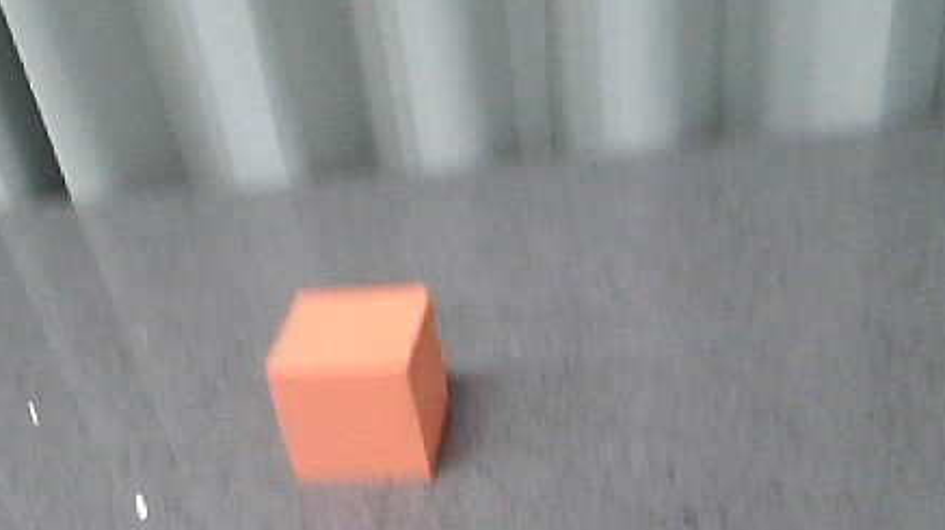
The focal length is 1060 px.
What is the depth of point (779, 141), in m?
0.68
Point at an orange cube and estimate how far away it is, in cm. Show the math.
Location: (357, 366)
Opposite edges: (352, 289), (362, 481)
Apparent size = sqrt((362 - 352)**2 + (481 - 289)**2) = 192 px
Actual size ~ 8.5 cm
Distance = focal length * actual size / apparent size = 1060 * 8.5 / 192 = 46.9 cm
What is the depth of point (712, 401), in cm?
47.4
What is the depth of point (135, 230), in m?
0.70
